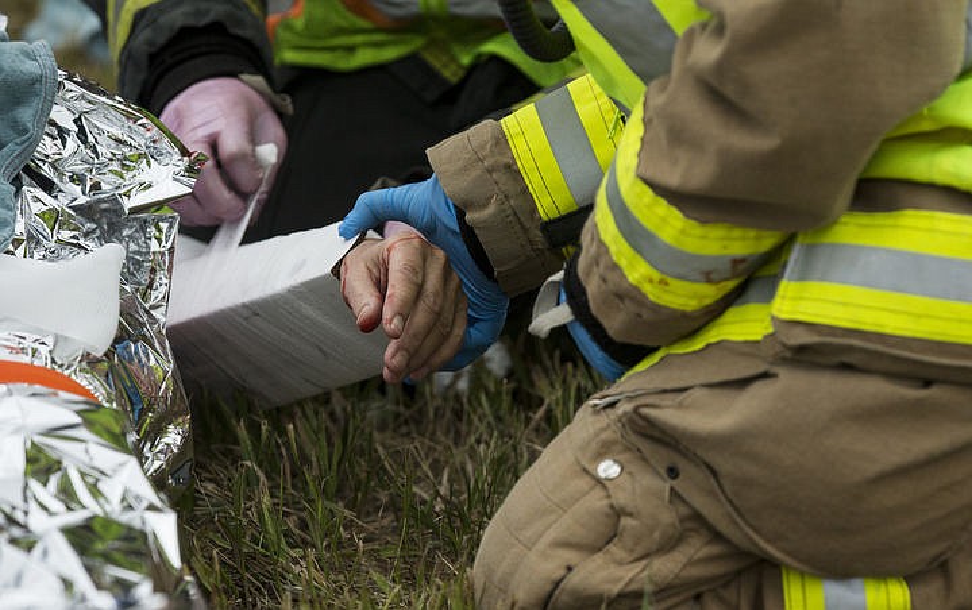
Can you estimate how wide the blue nitrile glove at (446, 238) actually is? Give it in metres. Answer: 0.09 m
How much is the width of the pink latex glove at (224, 145)? Give it in metres. Answer: 0.11 m
How much distance lies between the pink latex glove at (224, 145) and the blue nitrile glove at (446, 238), point to point? Give it in metres. Answer: 0.27 m
